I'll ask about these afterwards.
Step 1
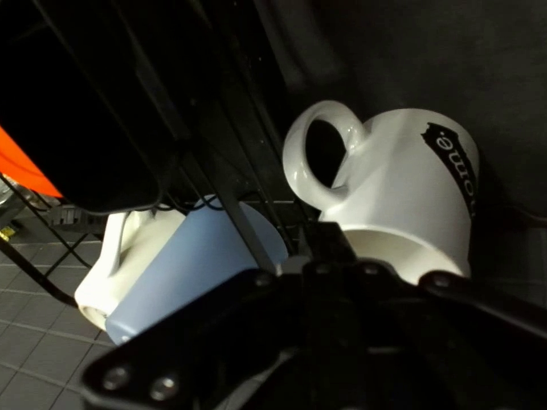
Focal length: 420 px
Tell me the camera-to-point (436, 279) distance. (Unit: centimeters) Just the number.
12.3
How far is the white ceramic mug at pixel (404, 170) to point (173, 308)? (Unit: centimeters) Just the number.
16.4
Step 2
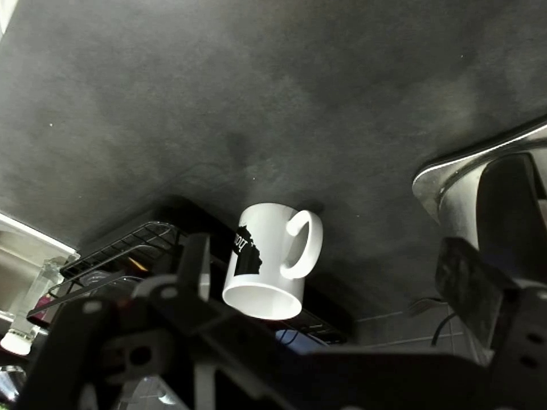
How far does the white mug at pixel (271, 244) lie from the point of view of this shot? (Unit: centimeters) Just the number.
45.0
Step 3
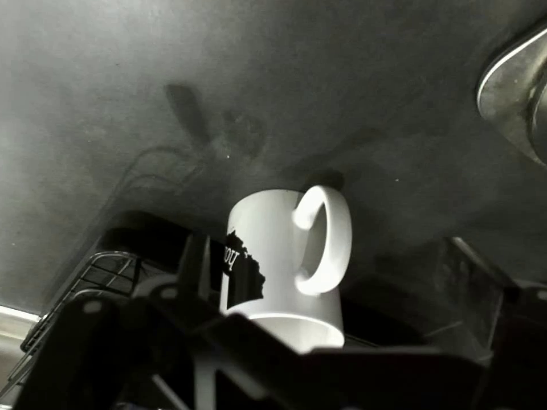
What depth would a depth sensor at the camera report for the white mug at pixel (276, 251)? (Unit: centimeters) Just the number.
28.9
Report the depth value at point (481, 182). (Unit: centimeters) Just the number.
32.3
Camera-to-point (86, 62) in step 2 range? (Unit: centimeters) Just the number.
35.9
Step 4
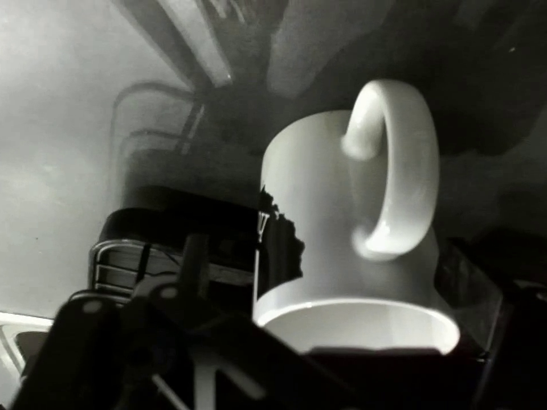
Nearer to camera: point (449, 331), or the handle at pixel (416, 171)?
handle at pixel (416, 171)
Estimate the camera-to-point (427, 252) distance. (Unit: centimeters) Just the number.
17.9
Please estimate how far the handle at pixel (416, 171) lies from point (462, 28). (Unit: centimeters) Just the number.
8.2
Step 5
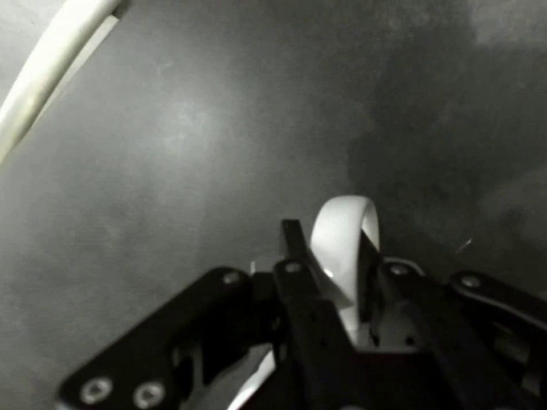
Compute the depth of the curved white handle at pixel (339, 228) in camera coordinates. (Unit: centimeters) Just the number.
15.1
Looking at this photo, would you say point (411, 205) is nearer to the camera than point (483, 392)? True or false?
False.
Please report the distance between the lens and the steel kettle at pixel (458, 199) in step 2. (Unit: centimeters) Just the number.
38.2
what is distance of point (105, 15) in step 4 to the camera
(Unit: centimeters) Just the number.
18.3
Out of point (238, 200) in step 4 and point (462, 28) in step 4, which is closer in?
point (462, 28) in step 4
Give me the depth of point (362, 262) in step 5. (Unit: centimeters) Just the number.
14.6
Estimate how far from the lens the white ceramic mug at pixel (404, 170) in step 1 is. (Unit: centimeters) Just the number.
23.0
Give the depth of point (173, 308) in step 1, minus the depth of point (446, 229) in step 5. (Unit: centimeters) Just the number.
5.5
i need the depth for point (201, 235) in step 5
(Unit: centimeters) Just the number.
24.4
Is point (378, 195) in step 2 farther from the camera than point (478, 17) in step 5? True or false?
True.
